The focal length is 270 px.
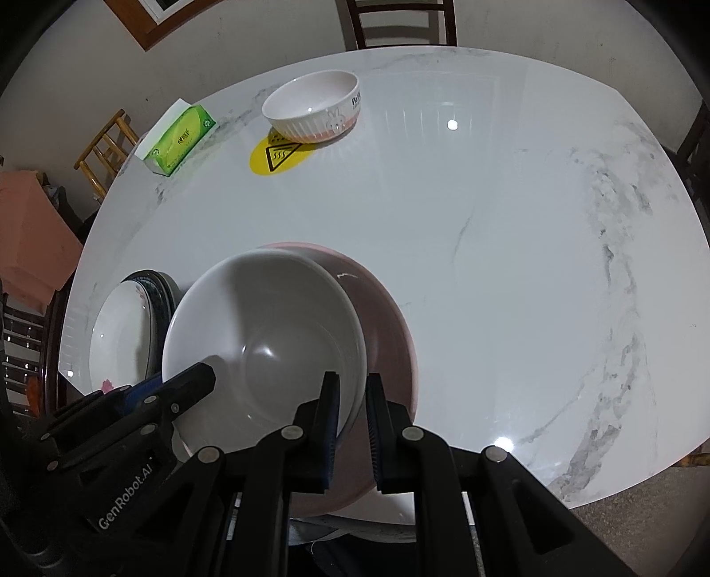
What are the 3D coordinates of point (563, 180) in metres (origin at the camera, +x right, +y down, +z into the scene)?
(0.228, -0.135, 0.201)

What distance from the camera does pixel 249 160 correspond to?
12.03 inches

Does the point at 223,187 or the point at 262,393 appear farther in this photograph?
the point at 223,187

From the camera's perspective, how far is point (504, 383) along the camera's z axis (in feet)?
0.57

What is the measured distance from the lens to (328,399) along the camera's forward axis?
0.10 m

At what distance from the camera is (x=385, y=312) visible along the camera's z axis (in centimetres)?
12.0

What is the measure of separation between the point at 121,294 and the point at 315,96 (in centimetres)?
35.3

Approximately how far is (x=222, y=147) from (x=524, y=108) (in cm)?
44.8

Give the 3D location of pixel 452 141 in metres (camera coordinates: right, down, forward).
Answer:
(0.112, -0.181, 0.243)

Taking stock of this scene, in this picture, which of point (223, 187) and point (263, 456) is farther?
point (223, 187)

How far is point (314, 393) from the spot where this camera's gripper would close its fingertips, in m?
0.04

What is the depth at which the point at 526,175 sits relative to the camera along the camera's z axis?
0.21 m

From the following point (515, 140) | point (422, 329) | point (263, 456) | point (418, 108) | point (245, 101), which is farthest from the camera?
point (245, 101)

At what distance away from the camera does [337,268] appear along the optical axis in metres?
0.13

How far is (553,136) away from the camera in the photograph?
0.715 feet

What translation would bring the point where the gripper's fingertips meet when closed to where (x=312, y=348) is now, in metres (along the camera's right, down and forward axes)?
(-0.025, -0.011, 0.038)

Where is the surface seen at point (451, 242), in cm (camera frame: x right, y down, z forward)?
(8.5, -5.4, 21.2)

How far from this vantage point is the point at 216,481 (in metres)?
0.06

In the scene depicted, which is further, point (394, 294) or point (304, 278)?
point (394, 294)

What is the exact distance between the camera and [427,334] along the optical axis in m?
0.20

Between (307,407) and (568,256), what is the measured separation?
24.3 centimetres

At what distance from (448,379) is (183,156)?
1.688 ft

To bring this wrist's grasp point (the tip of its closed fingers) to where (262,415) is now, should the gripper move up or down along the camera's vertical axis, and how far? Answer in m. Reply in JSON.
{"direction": "down", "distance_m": 0.034}

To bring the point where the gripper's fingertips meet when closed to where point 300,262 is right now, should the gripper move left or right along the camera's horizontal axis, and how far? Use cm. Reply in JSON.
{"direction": "left", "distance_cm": 2.5}

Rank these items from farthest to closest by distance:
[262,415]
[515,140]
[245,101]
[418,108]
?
[245,101] > [418,108] > [515,140] > [262,415]

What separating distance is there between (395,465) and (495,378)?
143 millimetres

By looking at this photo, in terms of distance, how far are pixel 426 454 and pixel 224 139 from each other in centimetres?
47.5
